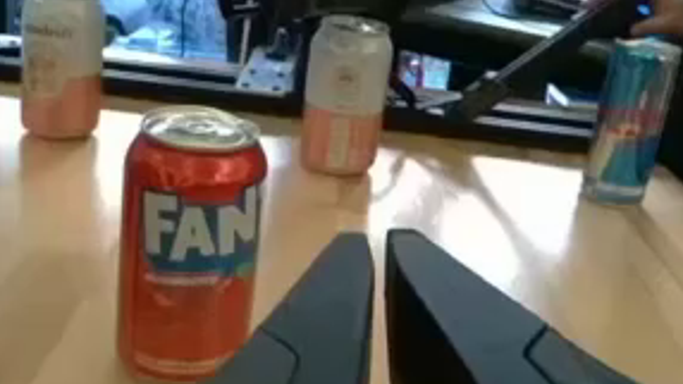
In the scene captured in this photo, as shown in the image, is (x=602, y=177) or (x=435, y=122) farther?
(x=435, y=122)

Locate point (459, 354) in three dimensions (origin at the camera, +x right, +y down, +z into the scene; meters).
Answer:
(0.010, 0.014, 0.071)

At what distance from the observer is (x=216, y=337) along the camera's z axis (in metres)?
0.362

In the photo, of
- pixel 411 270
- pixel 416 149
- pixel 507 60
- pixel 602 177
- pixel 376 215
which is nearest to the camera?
pixel 411 270

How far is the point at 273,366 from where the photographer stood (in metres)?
0.068

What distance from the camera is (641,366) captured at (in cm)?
44.7

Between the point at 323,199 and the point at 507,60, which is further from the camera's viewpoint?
the point at 507,60

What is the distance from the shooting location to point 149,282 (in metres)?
0.344

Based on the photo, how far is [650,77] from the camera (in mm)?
618

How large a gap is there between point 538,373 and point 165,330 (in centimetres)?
30.5

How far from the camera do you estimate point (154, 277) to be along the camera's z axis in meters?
0.342

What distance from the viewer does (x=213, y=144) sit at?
330mm

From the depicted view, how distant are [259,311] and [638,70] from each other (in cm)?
37.2

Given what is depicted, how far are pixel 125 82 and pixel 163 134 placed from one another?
450mm

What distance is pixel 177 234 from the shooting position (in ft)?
1.089

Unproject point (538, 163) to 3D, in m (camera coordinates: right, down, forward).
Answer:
(0.183, -0.028, 0.736)

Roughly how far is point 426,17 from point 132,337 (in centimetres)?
76.0

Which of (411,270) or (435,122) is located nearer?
(411,270)

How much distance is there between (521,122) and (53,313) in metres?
0.518

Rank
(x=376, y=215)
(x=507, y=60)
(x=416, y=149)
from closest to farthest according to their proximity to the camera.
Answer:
(x=376, y=215) → (x=416, y=149) → (x=507, y=60)

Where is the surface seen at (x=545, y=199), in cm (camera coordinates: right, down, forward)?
(16.8, 0.5, 65.6)

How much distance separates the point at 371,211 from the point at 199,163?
0.275m

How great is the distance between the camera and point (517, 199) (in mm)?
646
